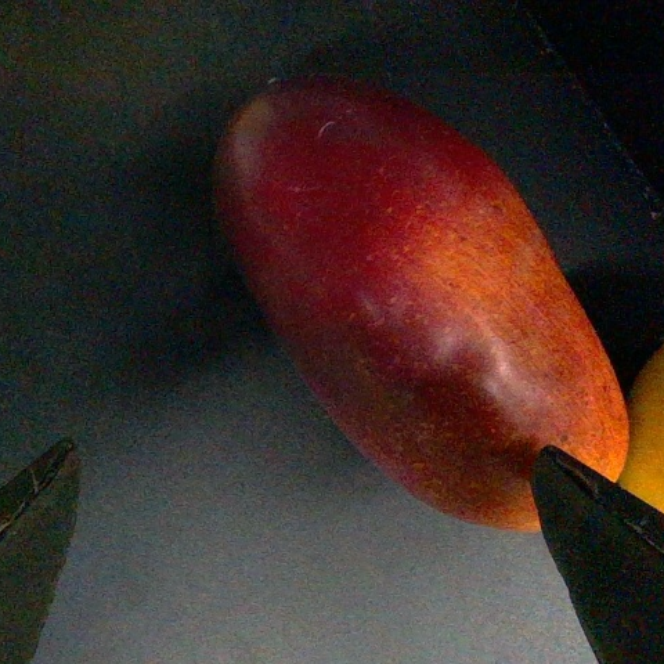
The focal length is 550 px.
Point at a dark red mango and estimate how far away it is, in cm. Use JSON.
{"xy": [411, 296], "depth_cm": 9.9}
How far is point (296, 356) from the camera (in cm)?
11.8
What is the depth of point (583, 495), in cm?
8.6
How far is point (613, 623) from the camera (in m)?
0.081
